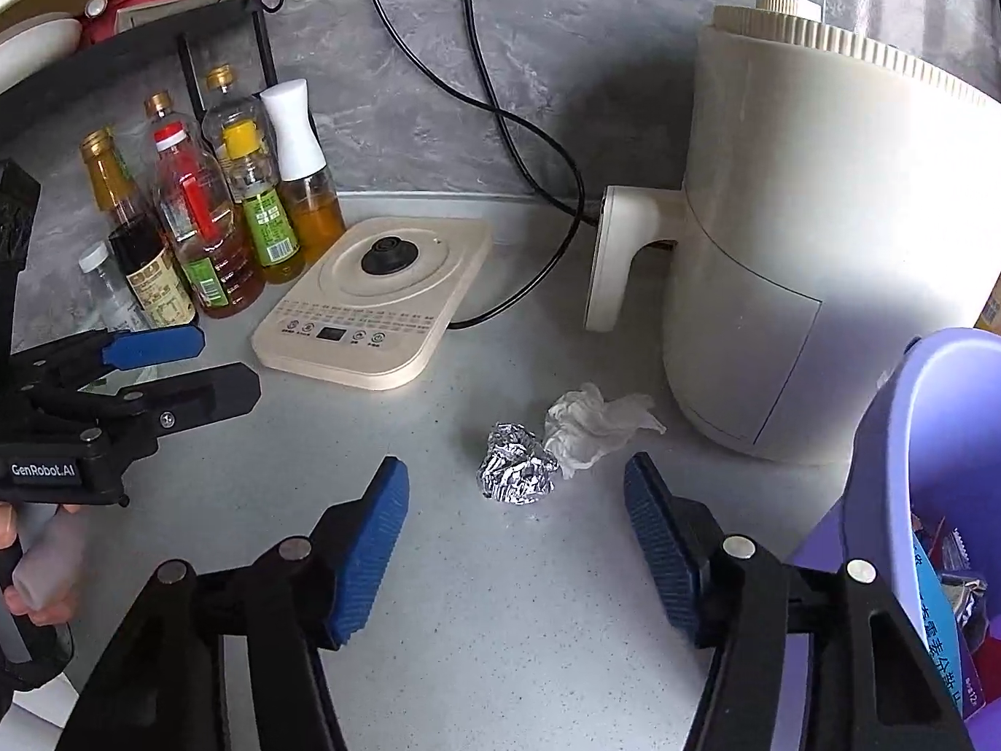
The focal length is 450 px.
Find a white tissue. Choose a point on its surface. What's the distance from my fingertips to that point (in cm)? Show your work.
Where the fingertips would meet: at (517, 469), depth ≈ 12.9 cm
White tissue: at (585, 429), depth ≈ 27.8 cm
Forward = object depth - fingertip depth = 27.8 - 12.9 = 14.9 cm
Right of the fingertips ≈ 4.4 cm
Down from the fingertips ≈ 1.7 cm
Straight-line distance = √(forward² + right² + down²) = √(14.9² + 4.4² + 1.7²) = 15.6 cm
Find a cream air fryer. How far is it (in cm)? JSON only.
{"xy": [843, 215], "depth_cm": 14.3}
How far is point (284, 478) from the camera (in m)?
0.275
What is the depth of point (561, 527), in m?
0.244
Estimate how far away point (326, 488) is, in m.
0.270
